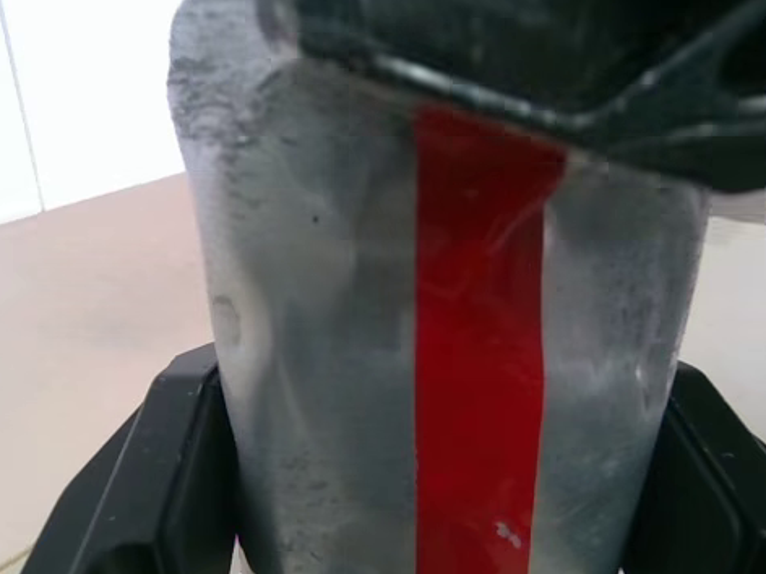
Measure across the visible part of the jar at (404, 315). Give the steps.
Physical span ≈ 4.5 cm
Opposite edges: (213, 315), (685, 315)
Span in pixels = 685 - 213 = 472 px
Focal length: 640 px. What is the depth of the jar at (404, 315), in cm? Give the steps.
Distance from the camera = focal length · physical span / span in pixels = 640 · 4.5 / 472 = 6.1 cm
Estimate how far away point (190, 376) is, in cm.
7.6
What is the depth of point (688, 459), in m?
0.066
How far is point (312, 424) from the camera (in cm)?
6.2
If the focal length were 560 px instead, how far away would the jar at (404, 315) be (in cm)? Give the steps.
Distance from the camera = focal length · physical span / span in pixels = 560 · 4.5 / 472 = 5.3 cm
